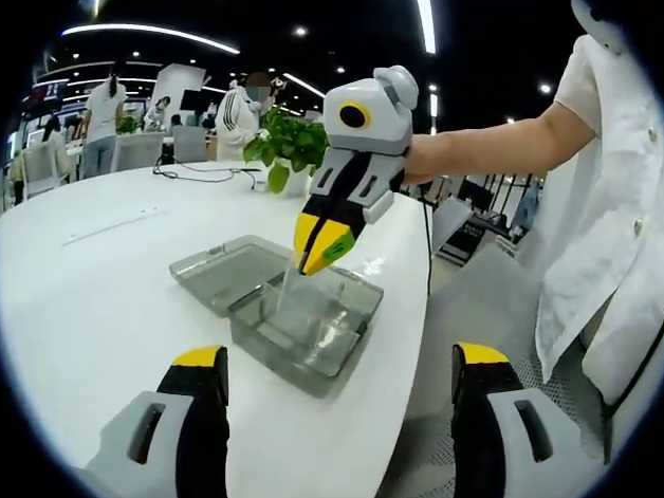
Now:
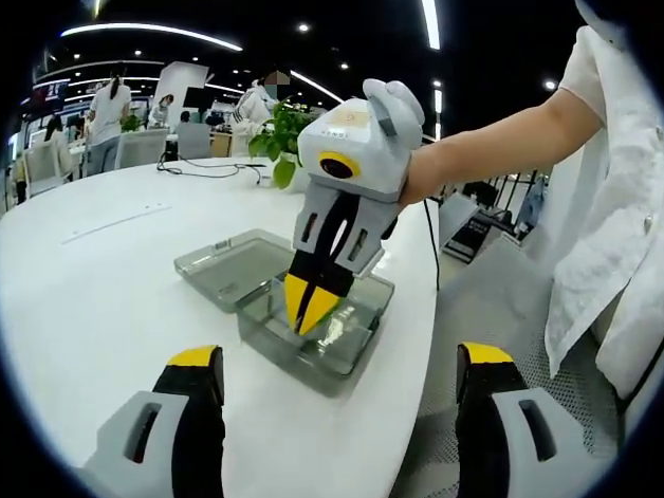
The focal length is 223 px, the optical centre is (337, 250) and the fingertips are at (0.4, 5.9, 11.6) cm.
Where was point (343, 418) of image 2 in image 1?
[332, 419]
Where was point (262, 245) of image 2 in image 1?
[255, 251]
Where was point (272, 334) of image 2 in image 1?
[263, 338]
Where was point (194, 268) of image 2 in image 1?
[188, 273]
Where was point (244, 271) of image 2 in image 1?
[238, 275]
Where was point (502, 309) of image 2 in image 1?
[492, 314]
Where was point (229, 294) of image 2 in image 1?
[223, 299]
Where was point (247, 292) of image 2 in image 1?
[240, 296]
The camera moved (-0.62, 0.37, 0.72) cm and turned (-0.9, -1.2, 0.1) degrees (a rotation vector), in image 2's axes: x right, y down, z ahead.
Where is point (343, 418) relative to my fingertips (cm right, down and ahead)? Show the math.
Match in image 1: (332, 419)
Lens distortion: too large to triangulate
Estimated depth ≈ 14.9 cm
Right of the camera ≈ 0.5 cm
Down from the camera ≈ 14.1 cm
Offset = (right, down, depth) − fingertips = (0.5, 14.1, 14.9) − (0.4, 5.9, 11.6) = (0.1, 8.2, 3.3) cm
Is that point where the fingertips would close? no
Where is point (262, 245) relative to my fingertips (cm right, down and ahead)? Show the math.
Match in image 1: (255, 251)
Lens distortion: small
Without the rotation = (255, 251) rotated by (0.9, 1.2, -0.1) degrees = (260, 248)
Disparity in y = 248 − 245 = 3 px, too small to triangulate
Estimated depth ≈ 32.3 cm
Right of the camera ≈ -11.3 cm
Down from the camera ≈ -0.7 cm
Offset = (right, down, depth) − fingertips = (-11.3, -0.7, 32.3) − (0.4, 5.9, 11.6) = (-11.7, -6.6, 20.7) cm
Is that point where the fingertips would close? no
